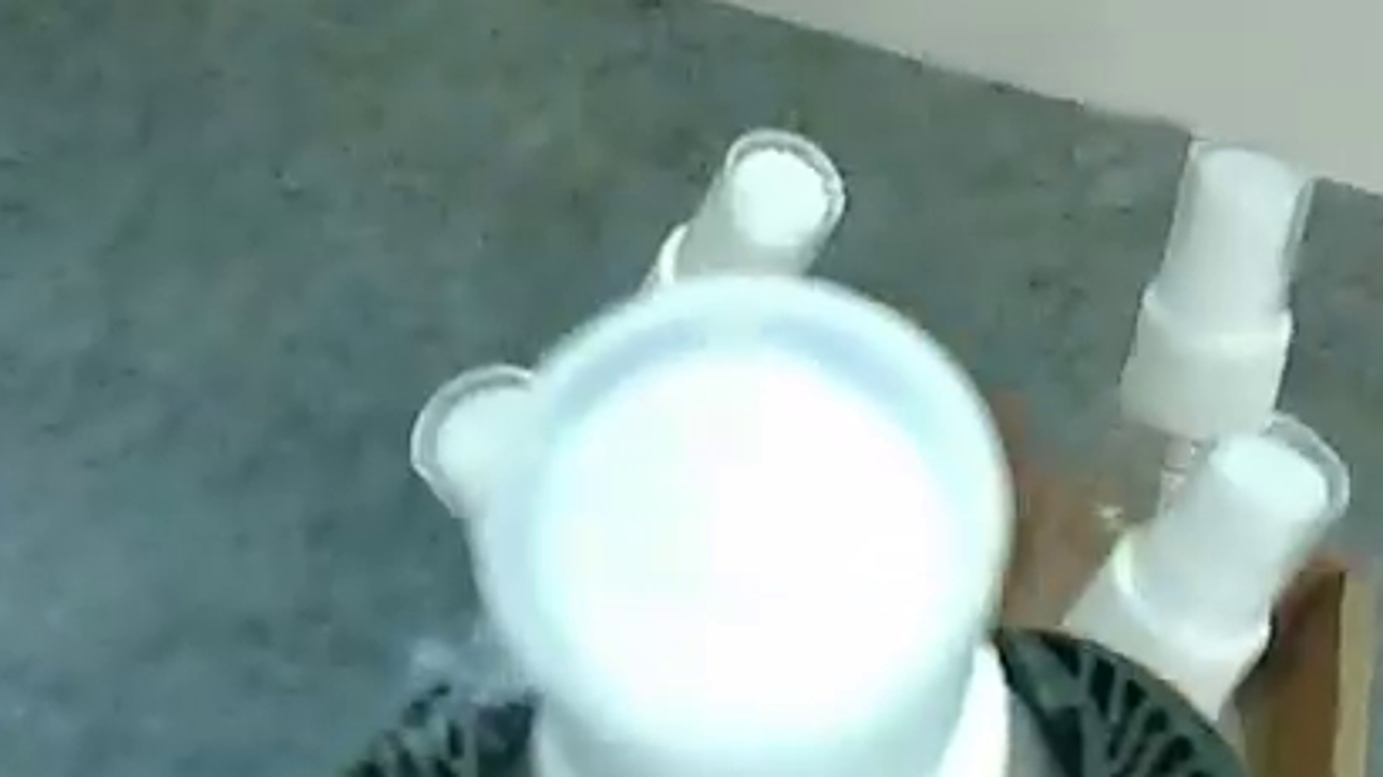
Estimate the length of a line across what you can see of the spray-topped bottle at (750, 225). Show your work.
Physical size ≈ 1.8 cm
Opposite edges: (705, 194), (810, 267)
Size in the image = sqrt((810 - 705)^2 + (267 - 194)^2) = 128 px
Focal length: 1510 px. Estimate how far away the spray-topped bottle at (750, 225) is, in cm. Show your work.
Distance from the camera = focal length * physical size / size in the image = 1510 * 1.8 / 128 = 21.2 cm
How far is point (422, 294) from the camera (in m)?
0.377
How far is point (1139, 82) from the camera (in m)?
0.423
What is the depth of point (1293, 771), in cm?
28.6
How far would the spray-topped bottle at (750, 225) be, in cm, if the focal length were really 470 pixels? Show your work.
Distance from the camera = focal length * physical size / size in the image = 470 * 1.8 / 128 = 6.6 cm
